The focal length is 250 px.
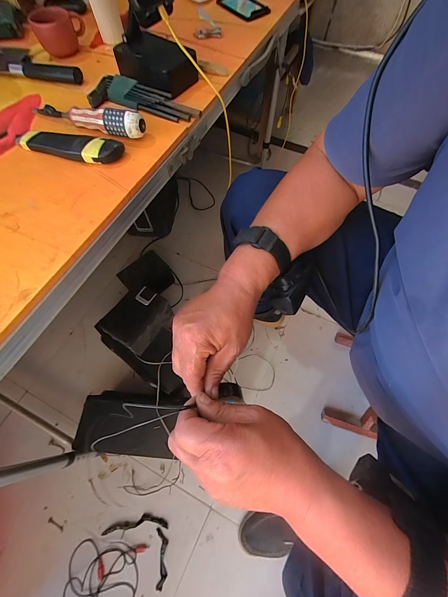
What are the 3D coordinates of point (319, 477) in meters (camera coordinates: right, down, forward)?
(0.074, 0.138, 0.191)

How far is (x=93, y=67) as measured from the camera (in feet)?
1.43

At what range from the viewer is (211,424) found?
209mm

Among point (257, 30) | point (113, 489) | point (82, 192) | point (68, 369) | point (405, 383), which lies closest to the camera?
point (405, 383)

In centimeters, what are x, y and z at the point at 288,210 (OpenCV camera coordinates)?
(7.4, -10.1, 28.2)

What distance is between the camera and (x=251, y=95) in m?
0.73

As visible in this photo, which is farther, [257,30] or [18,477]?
[257,30]

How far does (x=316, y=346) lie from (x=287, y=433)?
0.60 m

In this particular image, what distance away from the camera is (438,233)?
0.17m

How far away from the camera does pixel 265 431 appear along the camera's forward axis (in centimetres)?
20.4

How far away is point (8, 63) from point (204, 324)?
0.56 m

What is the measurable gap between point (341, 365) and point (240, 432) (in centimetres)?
64.5

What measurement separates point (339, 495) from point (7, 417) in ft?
2.65

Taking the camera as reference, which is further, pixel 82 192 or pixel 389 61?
pixel 82 192

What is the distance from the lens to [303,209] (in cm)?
27.9

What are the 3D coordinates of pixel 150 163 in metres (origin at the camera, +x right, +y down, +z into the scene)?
(-0.102, -0.187, 0.341)

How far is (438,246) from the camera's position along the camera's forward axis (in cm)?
17.5

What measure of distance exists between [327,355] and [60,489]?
793 millimetres

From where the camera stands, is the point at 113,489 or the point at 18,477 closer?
the point at 18,477

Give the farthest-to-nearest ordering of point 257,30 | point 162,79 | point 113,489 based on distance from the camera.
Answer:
point 113,489 > point 257,30 > point 162,79

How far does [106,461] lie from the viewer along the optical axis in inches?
25.08

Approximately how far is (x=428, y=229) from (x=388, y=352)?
127 millimetres

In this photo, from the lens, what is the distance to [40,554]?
55.8 cm
